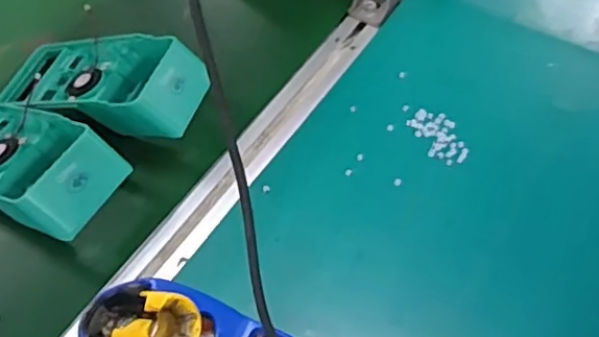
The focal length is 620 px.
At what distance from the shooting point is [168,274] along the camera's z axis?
0.459 metres

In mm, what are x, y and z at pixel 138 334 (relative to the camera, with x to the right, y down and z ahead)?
(-86, 89, 335)

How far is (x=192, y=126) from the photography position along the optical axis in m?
0.527

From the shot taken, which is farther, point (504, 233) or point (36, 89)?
point (36, 89)

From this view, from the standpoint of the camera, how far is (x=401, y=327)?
16.28 inches

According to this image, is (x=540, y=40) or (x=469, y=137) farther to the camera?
(x=540, y=40)

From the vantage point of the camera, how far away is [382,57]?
22.22 inches

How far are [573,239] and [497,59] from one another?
0.200 metres

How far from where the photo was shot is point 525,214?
0.442m

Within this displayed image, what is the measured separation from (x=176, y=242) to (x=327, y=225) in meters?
0.116

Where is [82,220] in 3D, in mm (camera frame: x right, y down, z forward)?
(-160, 39, 471)

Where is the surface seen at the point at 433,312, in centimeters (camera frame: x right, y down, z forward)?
(9.2, 9.8, 41.4)

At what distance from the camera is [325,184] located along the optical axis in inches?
19.30

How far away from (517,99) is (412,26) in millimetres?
125

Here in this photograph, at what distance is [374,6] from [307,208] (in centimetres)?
23.4

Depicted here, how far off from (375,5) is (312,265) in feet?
0.926

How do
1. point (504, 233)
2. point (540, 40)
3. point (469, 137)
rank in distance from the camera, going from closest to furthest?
1. point (504, 233)
2. point (469, 137)
3. point (540, 40)

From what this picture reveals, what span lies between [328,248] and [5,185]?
264mm

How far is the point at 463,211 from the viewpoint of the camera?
45.8 cm

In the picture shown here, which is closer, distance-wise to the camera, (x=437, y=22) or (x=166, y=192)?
(x=166, y=192)

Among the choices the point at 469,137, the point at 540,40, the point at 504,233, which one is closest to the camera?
the point at 504,233

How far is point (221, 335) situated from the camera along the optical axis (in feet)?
1.303

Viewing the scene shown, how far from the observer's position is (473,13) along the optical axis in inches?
23.20
